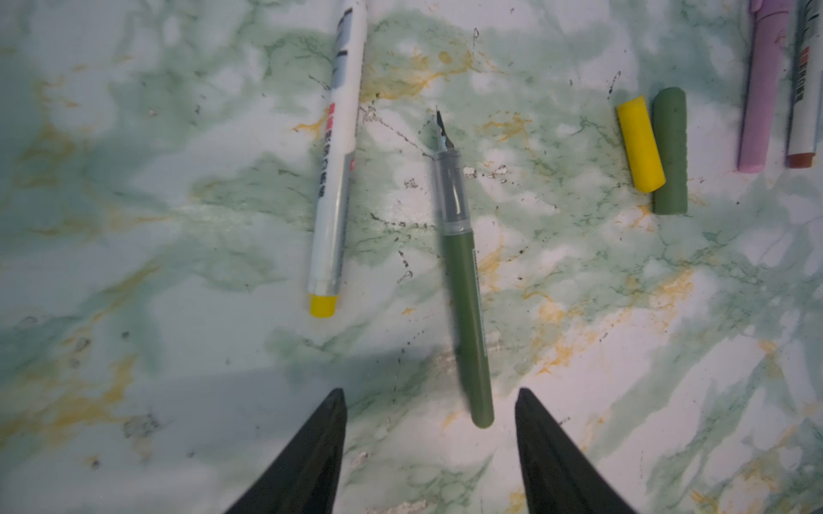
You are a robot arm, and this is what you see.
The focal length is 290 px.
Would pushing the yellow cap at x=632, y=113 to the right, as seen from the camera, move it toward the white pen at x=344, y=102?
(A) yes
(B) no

B

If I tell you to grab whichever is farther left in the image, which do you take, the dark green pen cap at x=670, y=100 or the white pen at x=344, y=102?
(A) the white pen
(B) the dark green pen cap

A

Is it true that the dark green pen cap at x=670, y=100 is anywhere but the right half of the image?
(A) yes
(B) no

B

